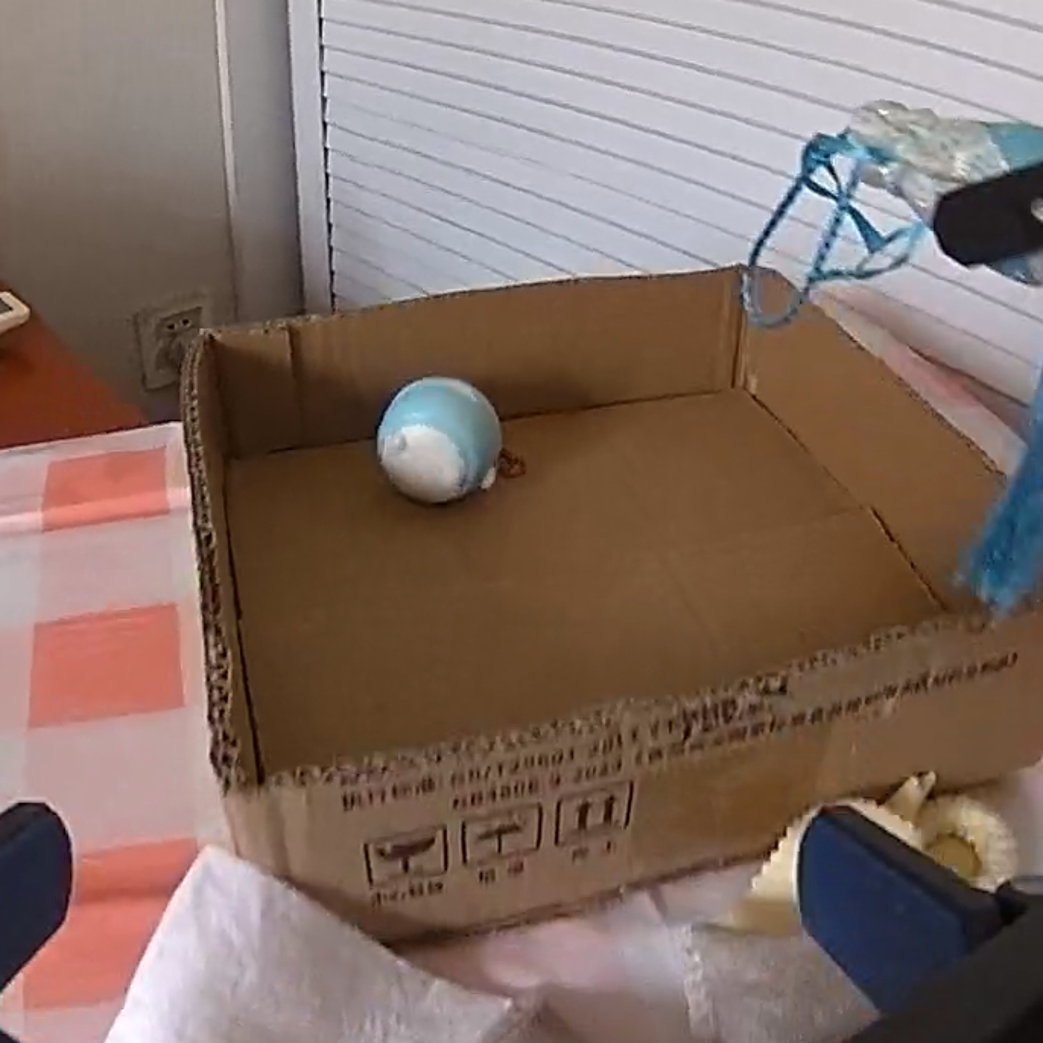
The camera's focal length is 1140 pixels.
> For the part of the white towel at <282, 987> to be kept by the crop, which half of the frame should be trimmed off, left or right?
Right
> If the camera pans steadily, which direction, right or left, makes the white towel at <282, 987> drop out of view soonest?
Right
